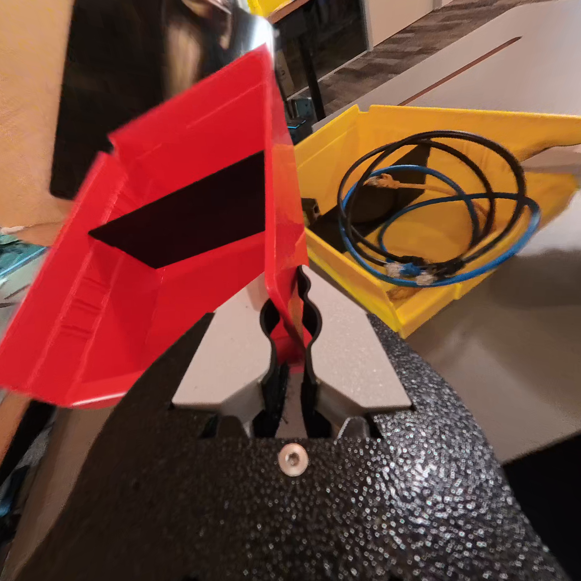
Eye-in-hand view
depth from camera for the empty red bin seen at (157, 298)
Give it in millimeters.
around 275 mm

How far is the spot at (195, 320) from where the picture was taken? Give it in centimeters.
around 24 cm

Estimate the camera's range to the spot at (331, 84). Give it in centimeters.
around 307 cm

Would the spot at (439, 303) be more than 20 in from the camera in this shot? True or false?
false

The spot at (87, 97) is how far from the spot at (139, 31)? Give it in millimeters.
around 108 mm

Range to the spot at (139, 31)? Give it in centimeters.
around 31 cm

